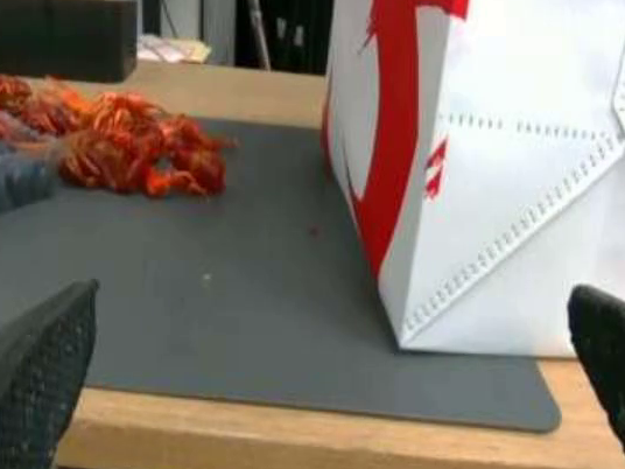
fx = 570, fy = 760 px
**Question:** the depth at pixel <512, 439> in inches? Roughly is fine.
**Answer:** 11 inches

**Question:** Find the depth of pixel <1, 237>. (in inches) Roughly is fine.
**Answer:** 14 inches

**Question:** What's the depth to pixel <224, 281> in inches? Roughly is fine.
**Answer:** 14 inches

**Question:** I need to know which is nearer the camera, pixel <81, 246> or pixel <123, 321>.
**Answer:** pixel <123, 321>

**Question:** Looking at this photo, what's the depth of pixel <611, 238> in inches? Roughly is fine.
**Answer:** 12 inches

